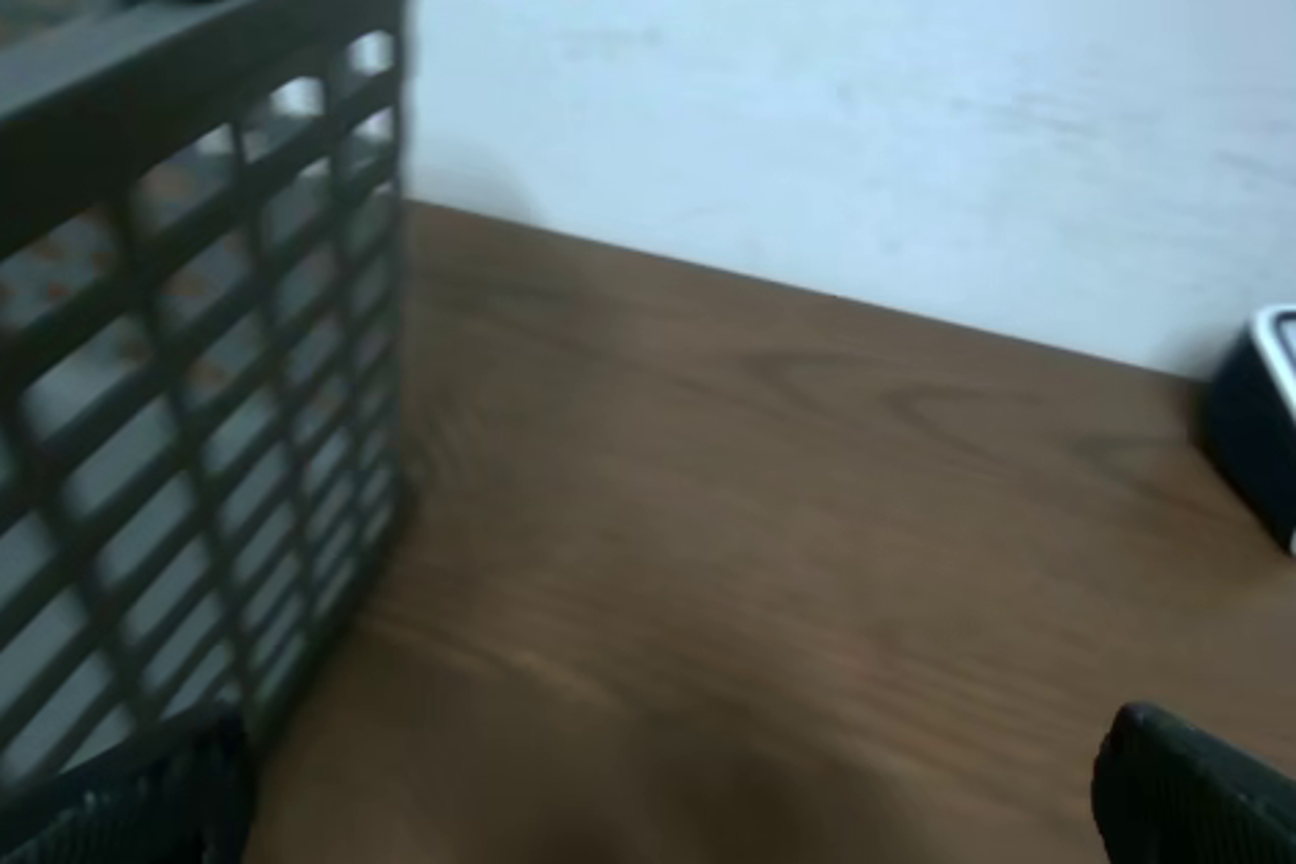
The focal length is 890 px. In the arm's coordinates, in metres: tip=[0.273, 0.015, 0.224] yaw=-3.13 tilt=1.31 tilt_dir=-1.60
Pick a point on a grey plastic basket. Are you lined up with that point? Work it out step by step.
Grey plastic basket: pixel (99, 269)
Spot straight below the gripper: below the image
Gap right in the image ≈ -0.106 m
Gap up in the image ≈ 0.095 m
Image right, in the arm's axes = (cos(yaw), sin(yaw)) = (cos(-3.13), sin(-3.13)) = (-1.000, -0.012)
Image up, in the arm's axes = (-sin(yaw), cos(yaw)) = (0.012, -1.000)
Move = gap right × image right + gap up × image up = -0.106 × (-1.000, -0.012) + 0.095 × (0.012, -1.000) = (0.107, -0.094) m
Goal = tip + move = (0.273, 0.015) + (0.107, -0.094) = (0.380, -0.079) m
Distance to move = √(0.107² + (-0.094)²) = 0.142 m
Lined up (within 0.02 m)? 0.142 ≥ 0.02, so no
